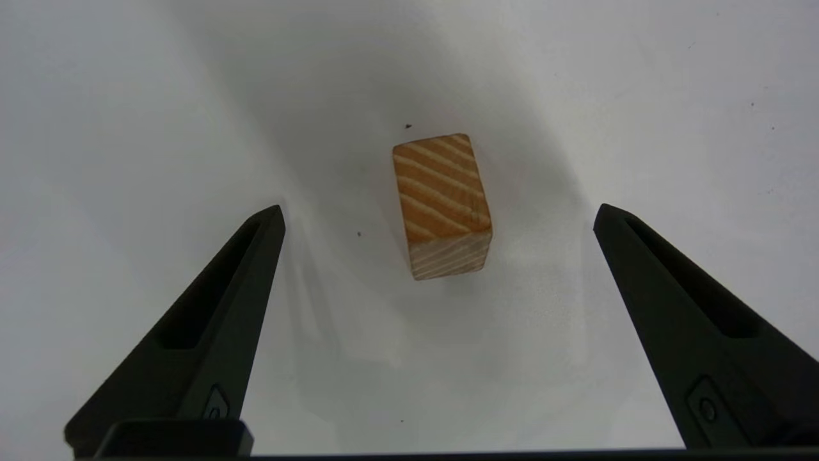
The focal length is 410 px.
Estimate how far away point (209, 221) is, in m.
0.14
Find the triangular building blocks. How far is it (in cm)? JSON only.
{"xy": [443, 205], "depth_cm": 12.1}
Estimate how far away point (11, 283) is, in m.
0.14
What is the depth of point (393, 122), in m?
0.13
